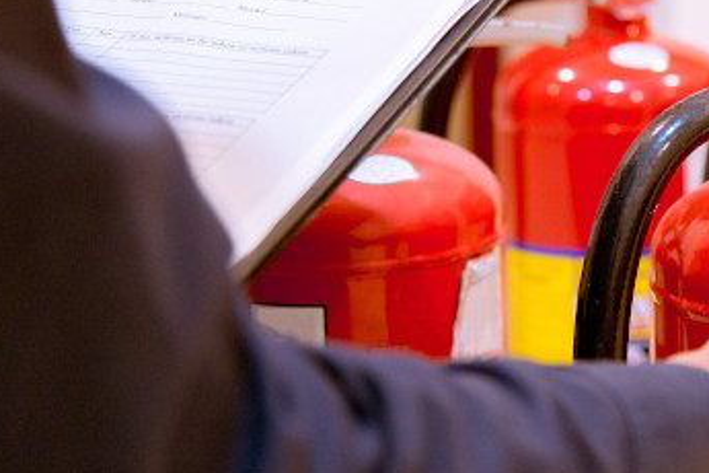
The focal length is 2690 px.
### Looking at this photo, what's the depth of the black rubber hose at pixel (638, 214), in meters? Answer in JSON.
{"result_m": 1.182}

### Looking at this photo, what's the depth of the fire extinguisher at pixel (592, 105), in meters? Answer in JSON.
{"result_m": 1.577}

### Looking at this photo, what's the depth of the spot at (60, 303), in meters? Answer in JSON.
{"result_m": 0.919}

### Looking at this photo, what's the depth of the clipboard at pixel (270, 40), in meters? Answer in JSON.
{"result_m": 1.210}

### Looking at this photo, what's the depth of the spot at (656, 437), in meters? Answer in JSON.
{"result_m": 1.020}

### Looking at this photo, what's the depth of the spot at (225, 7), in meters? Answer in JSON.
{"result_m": 1.241}

